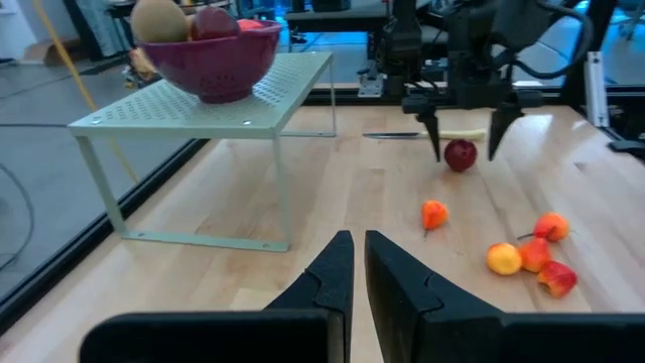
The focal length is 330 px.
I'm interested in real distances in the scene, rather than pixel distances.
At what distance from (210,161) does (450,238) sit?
16.13 inches

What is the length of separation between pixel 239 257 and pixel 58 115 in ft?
14.017

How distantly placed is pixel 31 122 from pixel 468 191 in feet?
14.548

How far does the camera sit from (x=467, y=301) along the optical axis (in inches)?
2.41

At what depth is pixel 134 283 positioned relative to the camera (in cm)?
34.8

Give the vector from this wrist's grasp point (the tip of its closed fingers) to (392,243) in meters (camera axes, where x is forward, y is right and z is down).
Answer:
(-0.016, 0.009, -0.002)

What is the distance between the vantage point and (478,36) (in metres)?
0.387

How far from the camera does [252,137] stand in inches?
11.87

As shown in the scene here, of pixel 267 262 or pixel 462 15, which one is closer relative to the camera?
pixel 267 262

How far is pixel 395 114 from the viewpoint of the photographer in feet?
2.287

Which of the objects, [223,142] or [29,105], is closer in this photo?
[223,142]

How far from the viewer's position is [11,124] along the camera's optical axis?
3.361 m

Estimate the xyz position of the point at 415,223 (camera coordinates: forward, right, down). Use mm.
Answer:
(400, 111, 47)

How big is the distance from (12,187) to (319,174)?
284.4 cm

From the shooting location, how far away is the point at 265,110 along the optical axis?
1.094 feet

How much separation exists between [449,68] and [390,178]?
0.562 ft

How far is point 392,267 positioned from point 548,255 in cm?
31.1

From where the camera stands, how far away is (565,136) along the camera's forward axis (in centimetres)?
56.1

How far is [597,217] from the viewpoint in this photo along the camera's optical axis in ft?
1.259

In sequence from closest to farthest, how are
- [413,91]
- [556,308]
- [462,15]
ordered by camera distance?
[556,308], [462,15], [413,91]

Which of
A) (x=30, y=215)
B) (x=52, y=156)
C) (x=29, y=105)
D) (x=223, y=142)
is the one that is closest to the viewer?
(x=223, y=142)

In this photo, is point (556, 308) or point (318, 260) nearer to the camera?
point (318, 260)

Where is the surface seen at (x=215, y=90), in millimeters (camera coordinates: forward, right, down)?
(330, -111, -96)

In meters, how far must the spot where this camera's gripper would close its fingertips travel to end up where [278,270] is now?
0.259

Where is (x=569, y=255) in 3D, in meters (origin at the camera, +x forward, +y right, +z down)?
(0.338, 0.257, 0.074)

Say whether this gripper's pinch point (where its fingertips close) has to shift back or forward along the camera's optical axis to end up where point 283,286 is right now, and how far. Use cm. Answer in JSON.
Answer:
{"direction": "forward", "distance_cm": 22.2}

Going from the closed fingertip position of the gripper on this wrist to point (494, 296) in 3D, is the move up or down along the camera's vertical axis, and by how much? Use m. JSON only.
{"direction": "down", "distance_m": 0.086}
